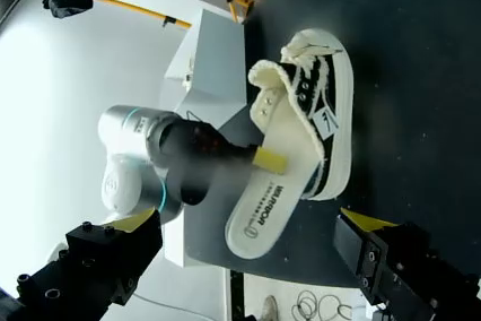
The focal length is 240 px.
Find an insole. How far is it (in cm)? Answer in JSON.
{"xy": [264, 207], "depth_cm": 26.7}
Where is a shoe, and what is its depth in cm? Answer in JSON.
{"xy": [314, 74], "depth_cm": 29.5}
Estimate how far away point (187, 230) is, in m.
0.732
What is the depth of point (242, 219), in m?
0.268
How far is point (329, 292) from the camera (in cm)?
98.8
